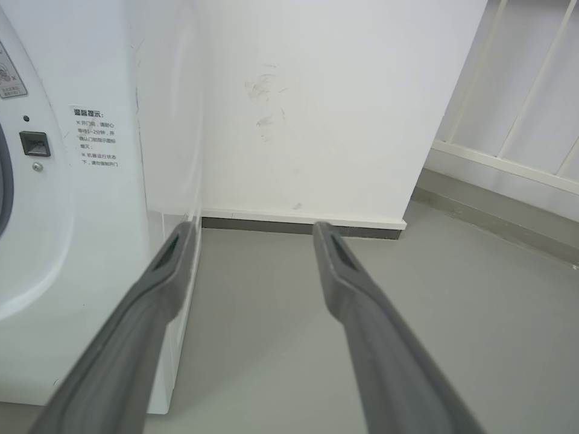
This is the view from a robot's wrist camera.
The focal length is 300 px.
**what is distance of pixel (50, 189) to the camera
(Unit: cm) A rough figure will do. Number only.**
26

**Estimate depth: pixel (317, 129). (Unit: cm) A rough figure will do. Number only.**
87

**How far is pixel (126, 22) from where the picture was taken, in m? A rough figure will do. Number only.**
0.19

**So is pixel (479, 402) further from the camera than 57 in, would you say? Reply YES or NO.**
NO.

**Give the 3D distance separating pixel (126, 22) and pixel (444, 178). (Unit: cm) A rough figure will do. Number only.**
159

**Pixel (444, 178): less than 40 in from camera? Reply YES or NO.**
NO.

